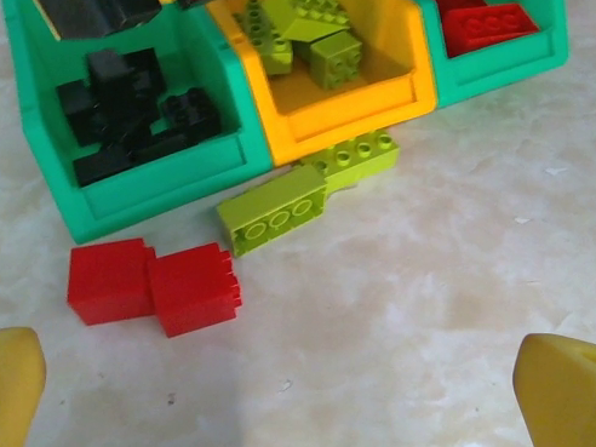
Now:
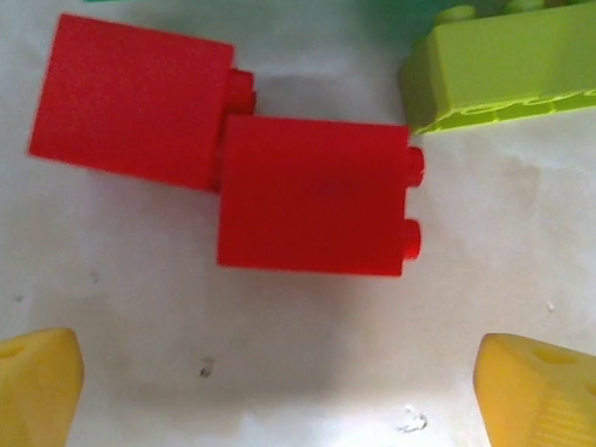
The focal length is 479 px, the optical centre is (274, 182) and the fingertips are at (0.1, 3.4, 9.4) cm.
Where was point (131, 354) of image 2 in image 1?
[129, 408]
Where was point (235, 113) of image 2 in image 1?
[149, 262]
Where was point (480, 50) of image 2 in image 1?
[235, 207]
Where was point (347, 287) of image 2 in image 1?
[229, 331]
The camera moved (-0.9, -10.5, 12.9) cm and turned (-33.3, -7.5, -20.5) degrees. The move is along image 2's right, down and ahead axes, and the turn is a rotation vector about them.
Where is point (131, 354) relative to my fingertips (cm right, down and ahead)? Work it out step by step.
Match in image 1: (129, 408)
Lens distortion: small
With the camera's turn undone = (129, 408) rotated by (33.3, 7.5, 20.5) degrees = (187, 70)
Parallax in y = 70 − 354 = -284 px
Pixels from centre = 70 − 182 = -112 px
Depth = (focal length × move down − pixels from centre × move ahead) / parallax = (479 × (-10.5) − (-112) × 12.9) / (-284) = (-5029.5 − (-1444.8)) / (-284) = -3584.7 / (-284) = 12.6 cm
Right of the camera = (x − centre x) × depth / focal length = (131 − 274) × 12.6 / 479 = -3.8 cm
Down from the camera = (y − centre y) × depth / focal length = (354 − 182) × 12.6 / 479 = 4.5 cm
From the fingertips = (right, down, depth) − fingertips = (-3.8, 4.5, 12.6) − (0.1, 3.4, 9.4) = (-3.9, 1.1, 3.2) cm
Between the fingers? no
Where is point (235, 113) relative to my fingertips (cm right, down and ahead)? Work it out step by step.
Match in image 1: (149, 262)
Lens distortion: small
With the camera's turn undone = (149, 262) rotated by (33.3, 7.5, 20.5) degrees = (237, -65)
Parallax in y = -65 − 113 = -178 px
Pixels from centre = -65 − 182 = -247 px
Depth = (focal length × move down − pixels from centre × move ahead) / parallax = (479 × (-10.5) − (-247) × 12.9) / (-178) = (-5029.5 − (-3186.3)) / (-178) = -1843.2 / (-178) = 10.4 cm
Right of the camera = (x − centre x) × depth / focal length = (235 − 274) × 10.4 / 479 = -0.8 cm
Down from the camera = (y − centre y) × depth / focal length = (113 − 182) × 10.4 / 479 = -1.5 cm
From the fingertips = (right, down, depth) − fingertips = (-0.8, -1.5, 10.4) − (0.1, 3.4, 9.4) = (-0.9, -4.9, 1.0) cm
Between the fingers? no
